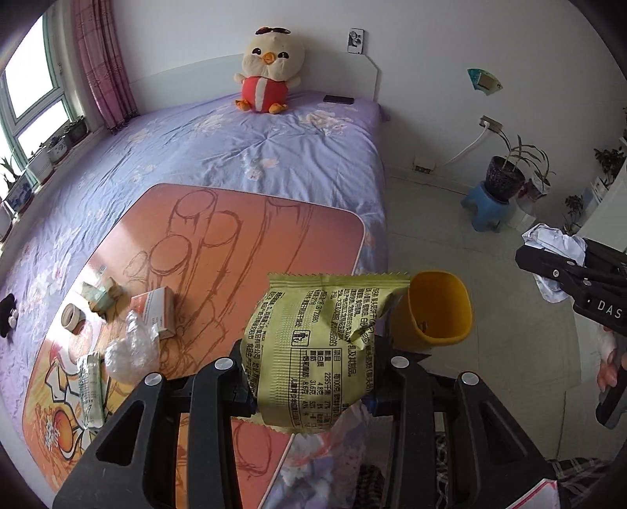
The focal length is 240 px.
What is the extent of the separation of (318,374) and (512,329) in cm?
136.4

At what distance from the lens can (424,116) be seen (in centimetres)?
110.7

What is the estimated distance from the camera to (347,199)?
2.144 feet

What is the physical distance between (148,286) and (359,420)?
1.312ft

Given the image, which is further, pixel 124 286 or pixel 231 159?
pixel 231 159

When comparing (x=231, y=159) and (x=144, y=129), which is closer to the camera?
(x=231, y=159)

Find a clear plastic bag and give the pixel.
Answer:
(131,352)

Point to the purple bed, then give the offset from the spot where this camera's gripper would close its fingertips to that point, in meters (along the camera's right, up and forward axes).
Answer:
(282, 156), offset (-0.106, 0.396, 0.677)

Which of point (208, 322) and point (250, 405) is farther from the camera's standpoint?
point (208, 322)

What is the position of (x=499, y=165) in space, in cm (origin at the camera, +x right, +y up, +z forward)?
(107.0, 52.8, 99.6)

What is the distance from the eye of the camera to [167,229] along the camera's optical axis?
10.99 inches

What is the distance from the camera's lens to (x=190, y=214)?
0.960ft

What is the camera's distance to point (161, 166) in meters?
0.853

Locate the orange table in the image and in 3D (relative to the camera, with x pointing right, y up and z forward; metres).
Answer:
[243,243], at (-0.075, 0.015, 0.255)

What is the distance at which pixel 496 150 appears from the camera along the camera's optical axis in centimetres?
110.0

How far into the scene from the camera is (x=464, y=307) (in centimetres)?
60.7

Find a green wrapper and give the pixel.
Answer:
(89, 385)

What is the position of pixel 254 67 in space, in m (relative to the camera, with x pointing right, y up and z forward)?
(-0.273, 0.900, 0.850)

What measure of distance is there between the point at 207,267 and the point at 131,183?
95.8 centimetres

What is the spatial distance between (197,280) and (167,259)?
2.37 inches

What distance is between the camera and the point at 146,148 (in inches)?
38.98

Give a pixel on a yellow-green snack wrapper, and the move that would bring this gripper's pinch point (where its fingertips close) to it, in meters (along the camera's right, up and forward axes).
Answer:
(313, 345), offset (0.001, 0.007, -0.058)

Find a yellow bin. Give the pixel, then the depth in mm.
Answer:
[435, 309], 760 mm
